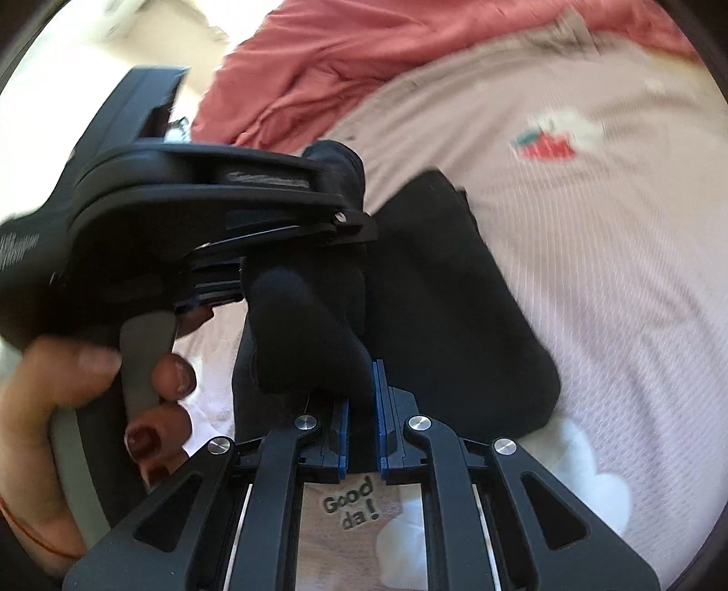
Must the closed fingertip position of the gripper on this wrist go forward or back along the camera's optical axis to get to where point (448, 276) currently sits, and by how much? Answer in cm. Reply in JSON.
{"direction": "forward", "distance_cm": 2.9}

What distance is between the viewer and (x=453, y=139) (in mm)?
269

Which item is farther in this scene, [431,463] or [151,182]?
[431,463]

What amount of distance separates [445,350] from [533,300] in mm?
64

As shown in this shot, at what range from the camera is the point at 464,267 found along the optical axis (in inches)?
6.03

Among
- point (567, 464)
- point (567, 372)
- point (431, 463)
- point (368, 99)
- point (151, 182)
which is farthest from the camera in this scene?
point (368, 99)

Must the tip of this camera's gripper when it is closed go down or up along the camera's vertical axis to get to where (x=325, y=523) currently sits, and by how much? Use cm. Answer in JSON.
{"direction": "down", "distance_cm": 11.6}

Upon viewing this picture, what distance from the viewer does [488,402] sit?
115 millimetres

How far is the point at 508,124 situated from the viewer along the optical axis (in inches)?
8.82

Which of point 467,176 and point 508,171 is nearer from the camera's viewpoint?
point 508,171

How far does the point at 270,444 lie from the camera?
0.067 metres

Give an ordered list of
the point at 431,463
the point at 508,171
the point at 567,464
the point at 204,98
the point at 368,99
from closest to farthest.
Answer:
the point at 431,463 → the point at 567,464 → the point at 508,171 → the point at 368,99 → the point at 204,98

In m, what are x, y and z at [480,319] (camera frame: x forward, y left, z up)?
(0.136, -0.062, -0.011)

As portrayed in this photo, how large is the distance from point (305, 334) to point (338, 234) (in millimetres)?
50

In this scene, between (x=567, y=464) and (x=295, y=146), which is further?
(x=295, y=146)

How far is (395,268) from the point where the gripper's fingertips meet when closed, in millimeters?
80

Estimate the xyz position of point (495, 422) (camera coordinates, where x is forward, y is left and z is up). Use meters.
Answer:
(0.110, -0.062, -0.057)

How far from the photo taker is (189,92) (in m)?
1.752

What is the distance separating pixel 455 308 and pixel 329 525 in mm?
164

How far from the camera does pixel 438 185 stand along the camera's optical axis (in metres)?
0.208

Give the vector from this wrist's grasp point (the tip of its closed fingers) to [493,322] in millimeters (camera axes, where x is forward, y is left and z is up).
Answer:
(1, -66, 25)

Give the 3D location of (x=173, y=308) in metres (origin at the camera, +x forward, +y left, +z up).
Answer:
(0.078, 0.062, -0.003)

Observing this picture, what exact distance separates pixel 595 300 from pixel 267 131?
2.014 ft

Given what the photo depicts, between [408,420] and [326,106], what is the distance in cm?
59.8

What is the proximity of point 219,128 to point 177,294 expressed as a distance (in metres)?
0.659

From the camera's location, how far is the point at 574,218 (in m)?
0.143

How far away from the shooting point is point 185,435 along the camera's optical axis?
73 millimetres
